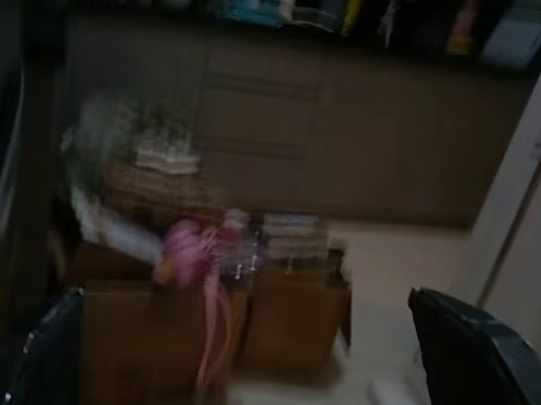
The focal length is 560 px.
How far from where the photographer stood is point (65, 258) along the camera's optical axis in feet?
3.425

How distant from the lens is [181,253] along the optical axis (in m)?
1.074

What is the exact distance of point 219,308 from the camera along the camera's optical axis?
3.635 ft

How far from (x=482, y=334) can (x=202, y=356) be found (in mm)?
1093

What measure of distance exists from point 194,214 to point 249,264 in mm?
164

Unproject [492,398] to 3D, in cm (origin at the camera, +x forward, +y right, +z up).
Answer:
(8.1, 3.2, -2.8)

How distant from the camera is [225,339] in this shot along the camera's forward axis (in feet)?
3.677

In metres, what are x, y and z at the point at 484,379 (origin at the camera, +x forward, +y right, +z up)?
(0.083, 0.031, -0.026)

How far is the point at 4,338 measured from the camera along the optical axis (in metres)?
0.079

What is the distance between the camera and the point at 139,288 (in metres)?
1.049

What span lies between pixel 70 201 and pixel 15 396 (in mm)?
1109

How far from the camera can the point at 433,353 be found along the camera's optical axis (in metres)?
0.100

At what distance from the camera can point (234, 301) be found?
1.125 meters

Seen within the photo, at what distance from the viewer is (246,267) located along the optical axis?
4.031 feet

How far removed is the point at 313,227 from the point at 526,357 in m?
1.266

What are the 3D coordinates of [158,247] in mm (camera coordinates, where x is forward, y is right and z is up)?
(1162, -237, -96)
